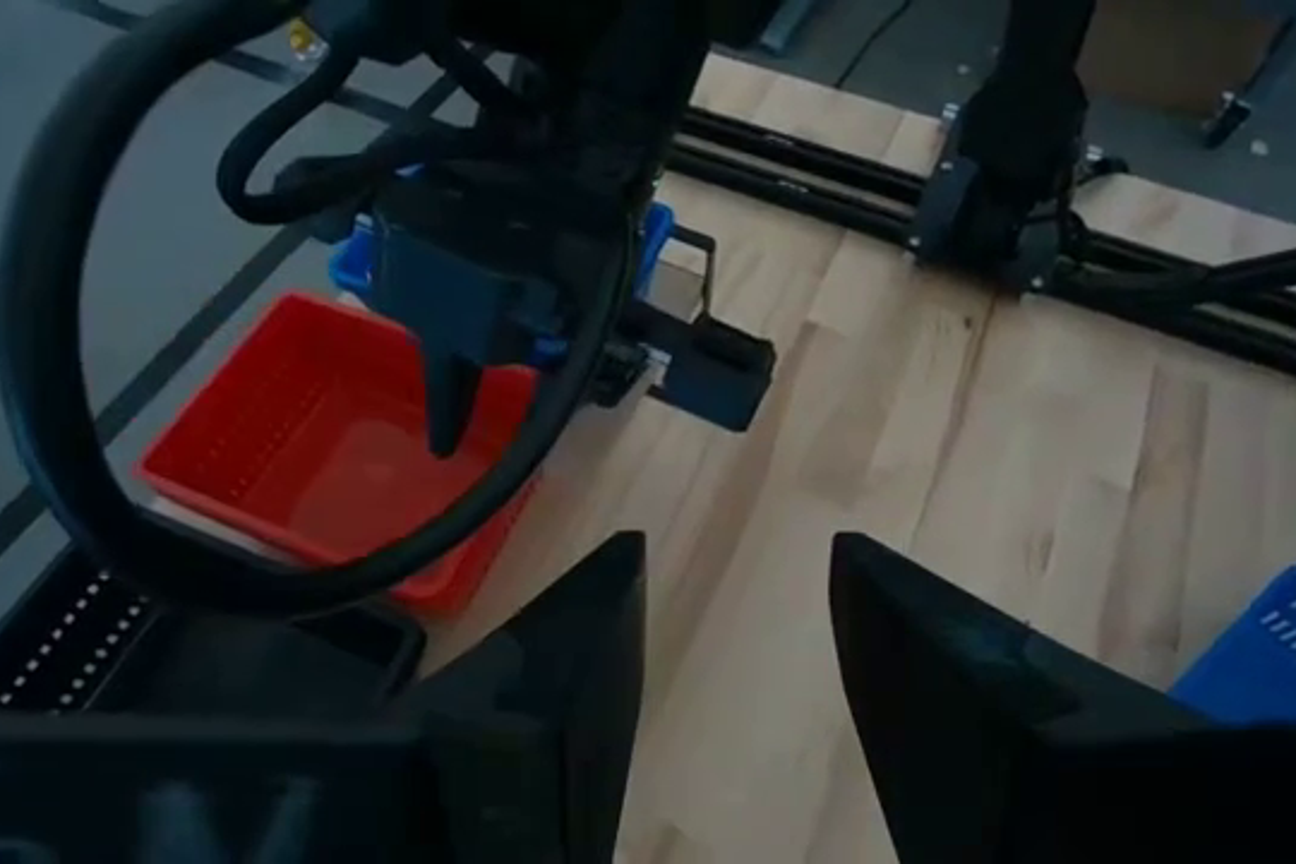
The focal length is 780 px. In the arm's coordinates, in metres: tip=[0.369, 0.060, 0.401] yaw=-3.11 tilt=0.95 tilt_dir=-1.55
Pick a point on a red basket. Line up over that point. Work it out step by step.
Red basket: at (294, 457)
Spot straight below the gripper: below the picture
Gap right in the picture ≈ -0.204 m
Gap up in the picture ≈ 0.171 m
Picture right, in the arm's axes = (cos(yaw), sin(yaw)) = (cos(-3.11), sin(-3.11)) = (-1.000, -0.032)
Picture up, in the arm's axes = (-sin(yaw), cos(yaw)) = (0.032, -1.000)
Move = gap right * picture right + gap up * picture up = -0.204 * (-1.000, -0.032) + 0.171 * (0.032, -1.000) = (0.209, -0.164) m
Target = tip + move = (0.369, 0.060) + (0.209, -0.164) = (0.578, -0.104) m
Length of the move = sqrt(0.209^2 + (-0.164)^2) = 0.266 m
Lined up before the move (within 0.02 m)? 0.266 >= 0.02, so no
